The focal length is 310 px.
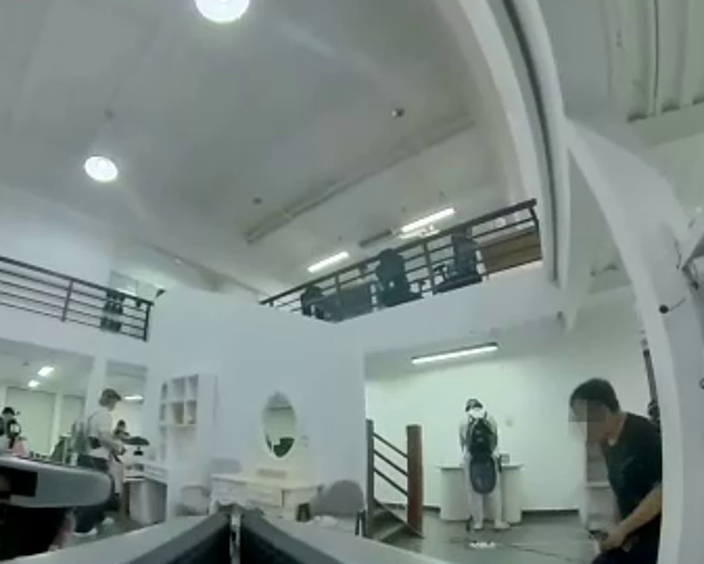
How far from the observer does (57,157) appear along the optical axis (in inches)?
159.18

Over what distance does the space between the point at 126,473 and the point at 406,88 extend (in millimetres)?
6681

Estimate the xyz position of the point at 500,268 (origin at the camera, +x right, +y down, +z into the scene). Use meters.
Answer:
(1.879, -0.217, 4.227)

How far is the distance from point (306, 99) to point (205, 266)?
13.215 ft

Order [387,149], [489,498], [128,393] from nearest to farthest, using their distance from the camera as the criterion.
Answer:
[489,498]
[128,393]
[387,149]

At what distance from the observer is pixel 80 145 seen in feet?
13.45

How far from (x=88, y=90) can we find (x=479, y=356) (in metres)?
6.95

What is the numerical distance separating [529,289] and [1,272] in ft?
23.95

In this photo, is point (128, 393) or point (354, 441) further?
point (128, 393)

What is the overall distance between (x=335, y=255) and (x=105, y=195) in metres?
5.49

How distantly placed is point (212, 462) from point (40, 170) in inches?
235.52

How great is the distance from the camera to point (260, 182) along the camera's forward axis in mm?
6075

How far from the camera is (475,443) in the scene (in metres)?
3.66

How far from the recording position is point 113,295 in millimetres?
4653

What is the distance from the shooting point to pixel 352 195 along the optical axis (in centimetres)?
681.8

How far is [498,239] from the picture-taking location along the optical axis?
4357mm

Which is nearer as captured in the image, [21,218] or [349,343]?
[349,343]

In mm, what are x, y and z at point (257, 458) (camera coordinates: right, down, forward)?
(-845, 1715, 2687)

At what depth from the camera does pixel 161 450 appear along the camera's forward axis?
3218 mm

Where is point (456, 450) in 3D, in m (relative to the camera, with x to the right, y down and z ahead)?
(1.637, 2.302, 4.326)

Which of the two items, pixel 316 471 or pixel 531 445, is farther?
pixel 531 445

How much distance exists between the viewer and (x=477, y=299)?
163.08 inches

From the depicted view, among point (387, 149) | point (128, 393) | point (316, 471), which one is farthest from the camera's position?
point (387, 149)
